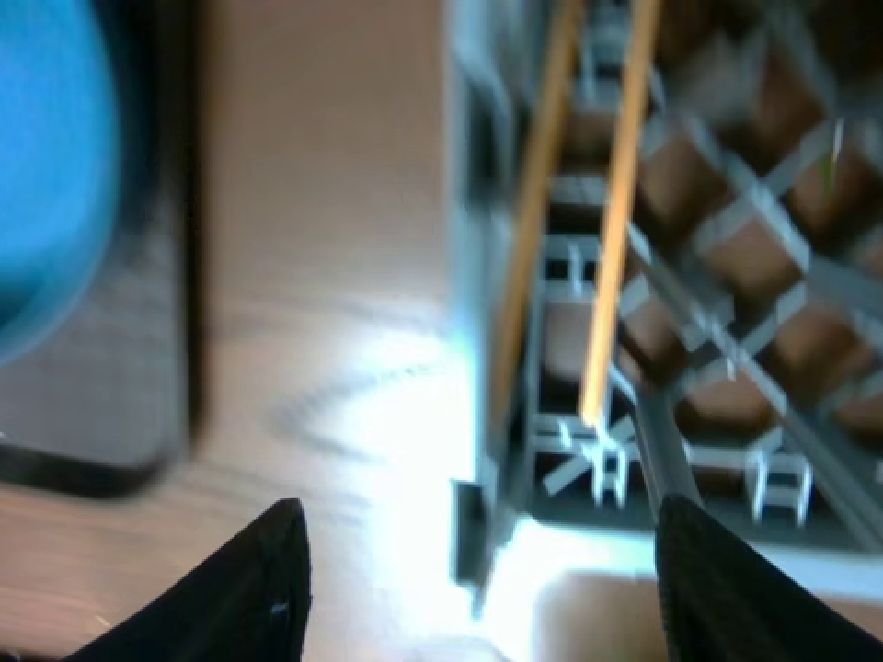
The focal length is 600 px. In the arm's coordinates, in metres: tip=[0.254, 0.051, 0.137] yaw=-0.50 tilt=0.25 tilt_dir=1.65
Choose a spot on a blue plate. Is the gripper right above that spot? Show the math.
Blue plate: at (10, 100)
Spot straight below the gripper: (537, 343)
Error right in the picture ~ -0.220 m
Error up in the picture ~ 0.093 m
Picture right, in the arm's axes = (cos(yaw), sin(yaw)) = (cos(-0.50), sin(-0.50)) = (0.878, -0.479)
Picture up, in the arm's axes = (-sin(yaw), cos(yaw)) = (0.479, 0.878)
Move = error right * picture right + error up * picture up = -0.220 * (0.878, -0.479) + 0.093 * (0.479, 0.878) = (-0.149, 0.187) m
Target = tip + move = (0.254, 0.051) + (-0.149, 0.187) = (0.105, 0.238) m
Distance to move = sqrt((-0.149)**2 + 0.187**2) = 0.239 m
Lined up (within 0.02 m)? 0.239 >= 0.02, so no
